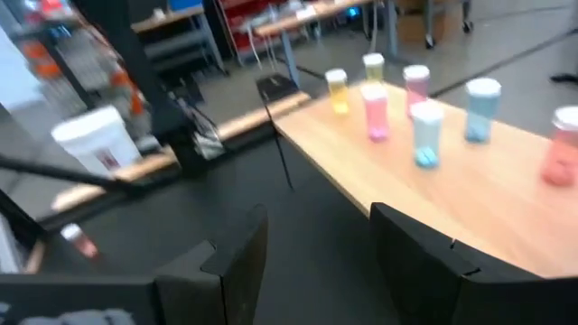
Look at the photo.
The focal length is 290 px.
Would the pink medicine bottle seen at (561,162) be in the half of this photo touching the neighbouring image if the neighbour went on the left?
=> no
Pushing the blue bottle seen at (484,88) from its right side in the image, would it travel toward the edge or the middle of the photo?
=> the middle
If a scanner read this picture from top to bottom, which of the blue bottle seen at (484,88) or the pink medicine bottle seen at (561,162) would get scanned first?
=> the blue bottle
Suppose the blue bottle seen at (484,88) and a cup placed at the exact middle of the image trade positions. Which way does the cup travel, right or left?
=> right
